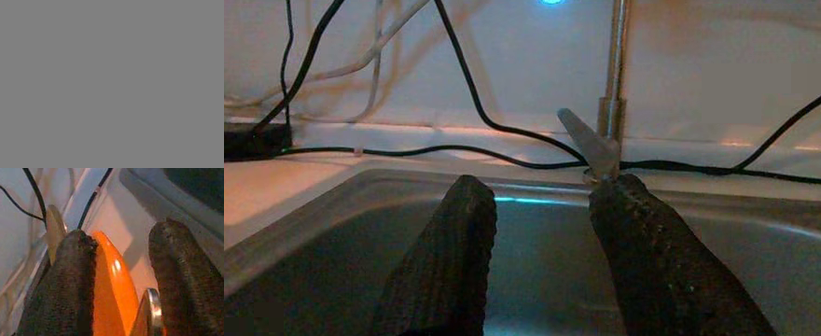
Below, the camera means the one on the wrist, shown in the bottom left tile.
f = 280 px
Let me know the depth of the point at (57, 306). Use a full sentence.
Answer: The camera is separated from the point at (57, 306) by 6.5 centimetres.
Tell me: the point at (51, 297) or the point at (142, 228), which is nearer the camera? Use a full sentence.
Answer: Of the point at (51, 297) and the point at (142, 228), the shallower in depth is the point at (51, 297).
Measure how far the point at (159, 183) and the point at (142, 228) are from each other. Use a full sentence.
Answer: The distance separating the point at (159, 183) and the point at (142, 228) is roughly 5.2 centimetres.
